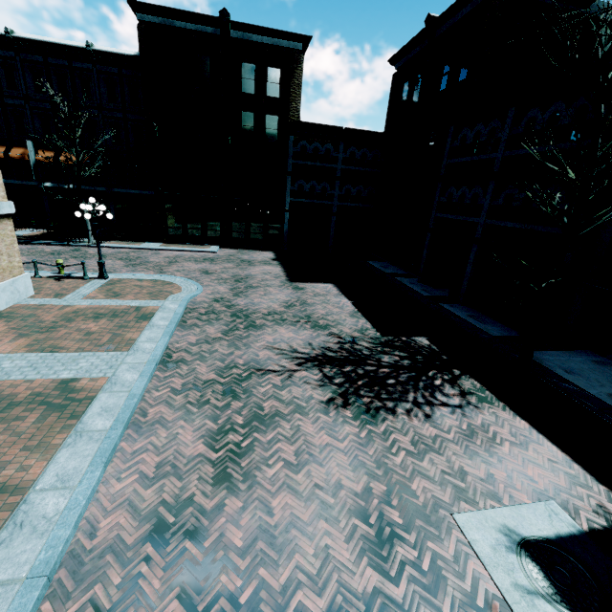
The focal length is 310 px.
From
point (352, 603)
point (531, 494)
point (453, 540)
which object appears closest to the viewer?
point (352, 603)

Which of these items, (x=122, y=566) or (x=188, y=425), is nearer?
(x=122, y=566)

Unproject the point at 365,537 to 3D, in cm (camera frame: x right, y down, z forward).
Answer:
(90, 349, 461)

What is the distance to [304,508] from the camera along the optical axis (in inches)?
195

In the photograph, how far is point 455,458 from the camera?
6207 mm

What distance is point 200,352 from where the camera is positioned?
30.5 feet

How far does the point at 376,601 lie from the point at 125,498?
3941 mm

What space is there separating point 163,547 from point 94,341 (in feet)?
22.7

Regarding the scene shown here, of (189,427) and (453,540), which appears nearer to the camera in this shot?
(453,540)

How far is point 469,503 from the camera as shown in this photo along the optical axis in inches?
208

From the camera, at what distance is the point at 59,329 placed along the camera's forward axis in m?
9.68

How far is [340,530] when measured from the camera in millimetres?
4676

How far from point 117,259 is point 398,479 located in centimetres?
1990

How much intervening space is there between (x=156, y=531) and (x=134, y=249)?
21.8 m

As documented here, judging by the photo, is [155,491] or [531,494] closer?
[155,491]

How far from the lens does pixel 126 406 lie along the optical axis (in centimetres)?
659

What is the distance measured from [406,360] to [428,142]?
16788 mm

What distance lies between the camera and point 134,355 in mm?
8570

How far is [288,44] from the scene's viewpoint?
849 inches

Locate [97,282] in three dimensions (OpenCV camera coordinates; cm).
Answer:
(-967, -108, 1416)

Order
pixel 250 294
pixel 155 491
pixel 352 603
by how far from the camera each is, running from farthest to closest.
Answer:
pixel 250 294, pixel 155 491, pixel 352 603

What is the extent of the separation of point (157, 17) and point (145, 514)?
27523mm

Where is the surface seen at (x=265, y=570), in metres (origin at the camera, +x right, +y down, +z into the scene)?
(-0.54, 3.54, 4.10)
